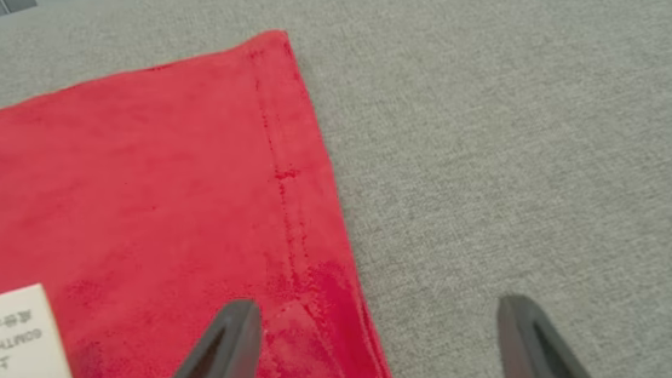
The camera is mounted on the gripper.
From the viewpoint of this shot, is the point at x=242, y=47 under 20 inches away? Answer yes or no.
Yes
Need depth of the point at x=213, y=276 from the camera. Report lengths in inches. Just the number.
6
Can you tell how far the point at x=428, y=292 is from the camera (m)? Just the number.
0.16
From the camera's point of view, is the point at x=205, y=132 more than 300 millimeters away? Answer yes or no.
No
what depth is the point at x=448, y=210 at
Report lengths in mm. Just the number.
179
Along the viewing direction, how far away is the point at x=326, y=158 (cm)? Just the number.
19
